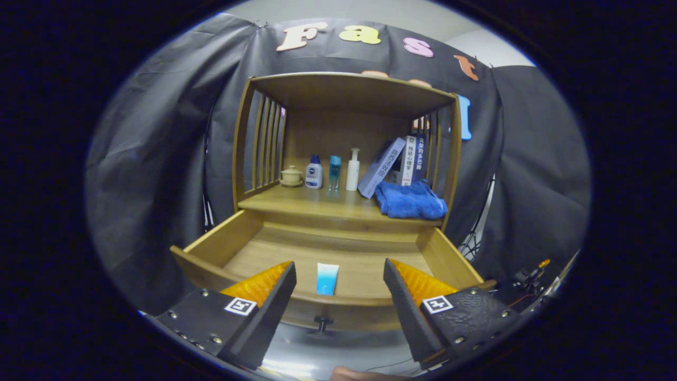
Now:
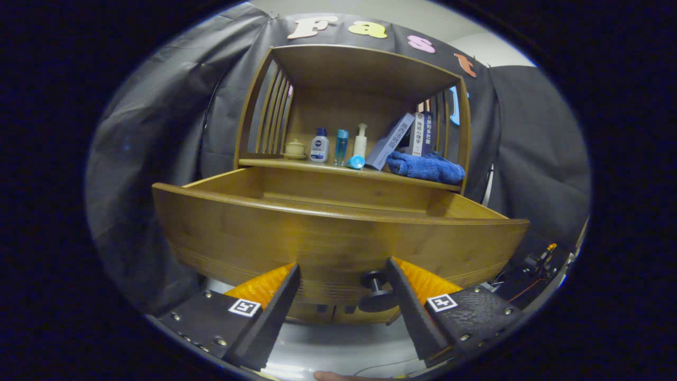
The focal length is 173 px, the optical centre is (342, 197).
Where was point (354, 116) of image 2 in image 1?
[347, 137]
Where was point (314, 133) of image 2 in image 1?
[308, 158]
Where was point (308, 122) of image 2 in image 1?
[303, 145]
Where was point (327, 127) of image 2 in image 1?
[321, 151]
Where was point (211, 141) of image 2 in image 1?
[214, 166]
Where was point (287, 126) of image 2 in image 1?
[283, 150]
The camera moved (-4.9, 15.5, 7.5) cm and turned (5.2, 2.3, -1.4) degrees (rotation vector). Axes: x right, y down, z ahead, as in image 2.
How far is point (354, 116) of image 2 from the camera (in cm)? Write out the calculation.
In image 1: (347, 137)
Lens distortion: too large to triangulate
Depth ≈ 63.2 cm
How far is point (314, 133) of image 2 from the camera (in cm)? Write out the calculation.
In image 1: (308, 158)
Lens distortion: too large to triangulate
Depth ≈ 64.8 cm
